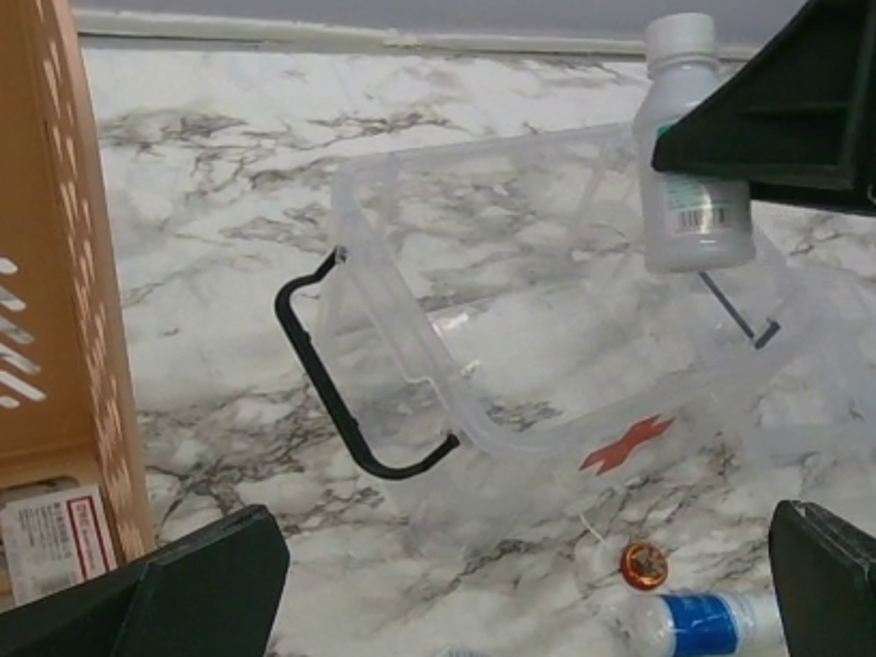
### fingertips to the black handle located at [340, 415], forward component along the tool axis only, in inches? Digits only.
5.7

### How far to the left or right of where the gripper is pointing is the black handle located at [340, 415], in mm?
left: 85

